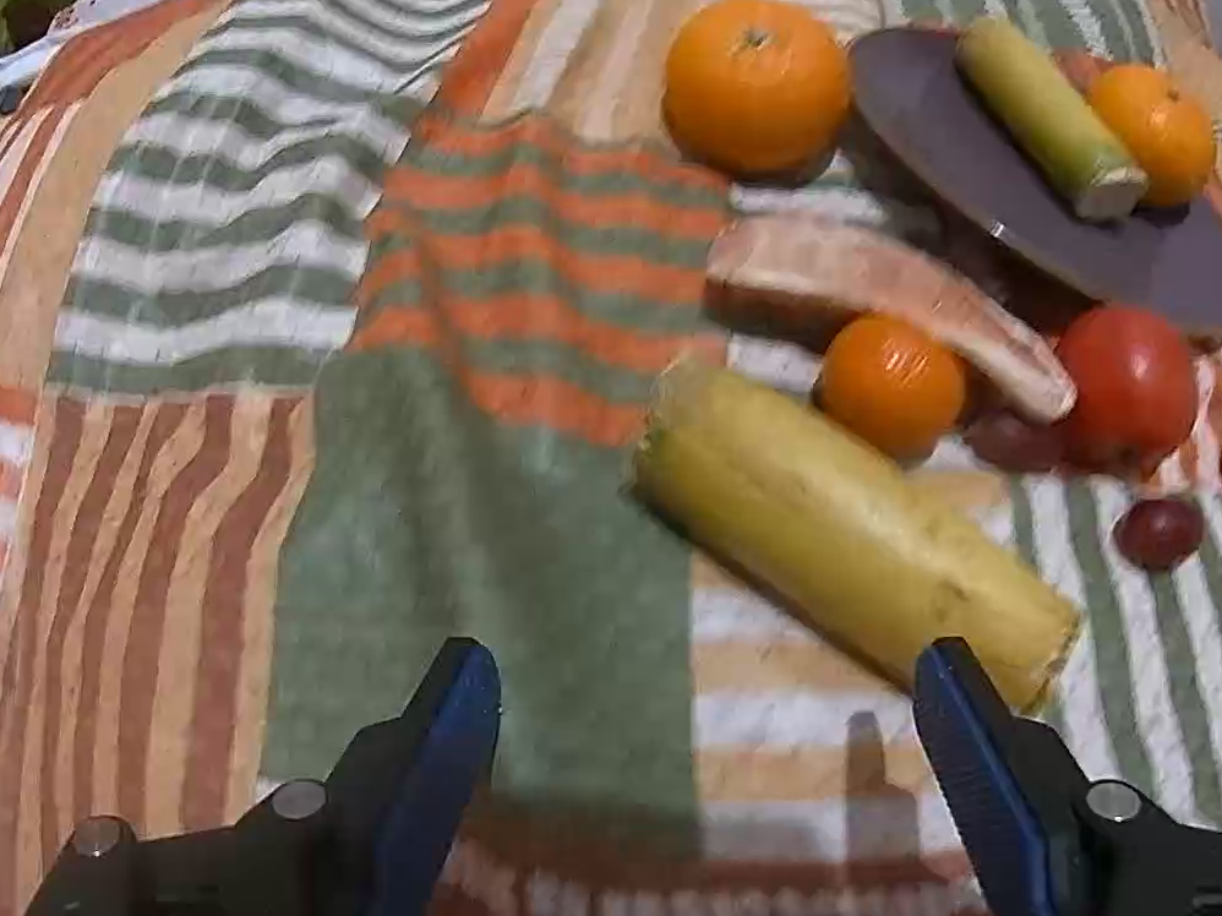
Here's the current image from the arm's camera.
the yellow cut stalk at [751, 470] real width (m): 0.04
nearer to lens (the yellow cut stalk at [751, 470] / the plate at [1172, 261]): yellow cut stalk
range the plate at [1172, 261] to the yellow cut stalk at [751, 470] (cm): 23
